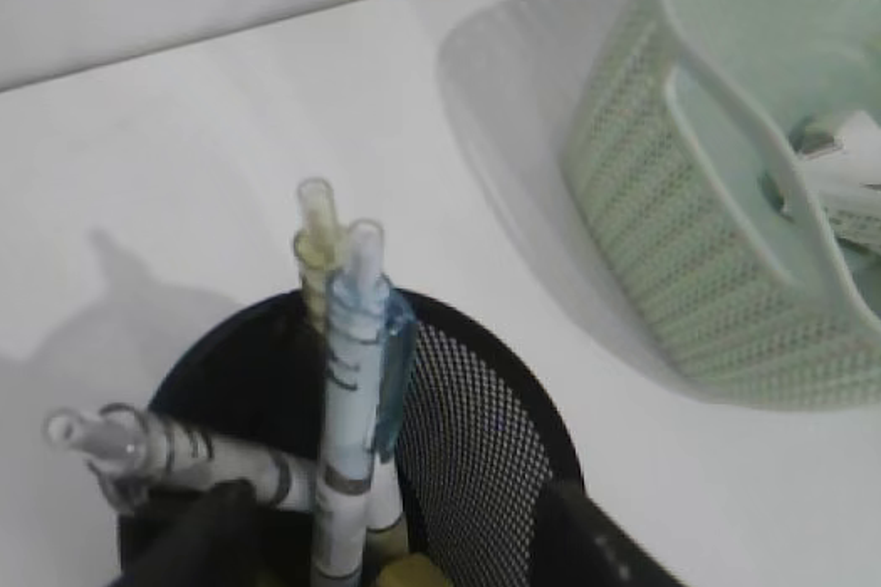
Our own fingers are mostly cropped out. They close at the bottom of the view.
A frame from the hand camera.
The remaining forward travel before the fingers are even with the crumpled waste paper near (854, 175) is 20.7 centimetres.
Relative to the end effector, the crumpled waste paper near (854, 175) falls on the right.
